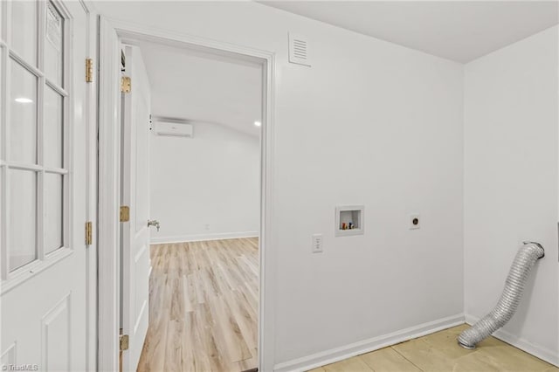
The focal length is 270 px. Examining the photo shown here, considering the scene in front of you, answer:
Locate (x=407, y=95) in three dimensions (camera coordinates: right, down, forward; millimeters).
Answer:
(1050, -742, 2227)

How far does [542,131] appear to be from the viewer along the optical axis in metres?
2.01

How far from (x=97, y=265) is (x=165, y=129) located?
471 cm

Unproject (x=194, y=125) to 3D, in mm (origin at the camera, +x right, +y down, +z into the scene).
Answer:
(-1891, -1348, 6027)

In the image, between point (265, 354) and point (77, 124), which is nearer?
point (77, 124)

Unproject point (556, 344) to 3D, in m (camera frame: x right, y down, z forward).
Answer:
(1.96, 1.12, 1.92)

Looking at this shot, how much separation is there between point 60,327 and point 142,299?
3.48 ft

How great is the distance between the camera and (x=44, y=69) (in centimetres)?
98

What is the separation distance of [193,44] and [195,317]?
93.1 inches

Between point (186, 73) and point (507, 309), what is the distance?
12.1ft

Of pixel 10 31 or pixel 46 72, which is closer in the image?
pixel 10 31

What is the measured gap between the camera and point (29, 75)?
902 millimetres

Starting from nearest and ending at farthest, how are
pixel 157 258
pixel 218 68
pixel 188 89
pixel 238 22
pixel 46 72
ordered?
pixel 46 72 < pixel 238 22 < pixel 218 68 < pixel 188 89 < pixel 157 258

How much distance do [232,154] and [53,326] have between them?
5.49 metres

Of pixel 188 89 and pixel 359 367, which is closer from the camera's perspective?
pixel 359 367

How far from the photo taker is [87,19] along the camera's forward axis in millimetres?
1304

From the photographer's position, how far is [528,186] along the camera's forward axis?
2.08 meters

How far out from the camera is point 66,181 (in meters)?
1.14

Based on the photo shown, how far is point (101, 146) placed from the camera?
139cm

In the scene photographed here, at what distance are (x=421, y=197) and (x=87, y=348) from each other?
2.44 metres

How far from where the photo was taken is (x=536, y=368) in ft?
6.16

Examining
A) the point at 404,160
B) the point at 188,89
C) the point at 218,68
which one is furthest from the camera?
the point at 188,89

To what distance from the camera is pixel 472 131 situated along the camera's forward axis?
2.45 metres
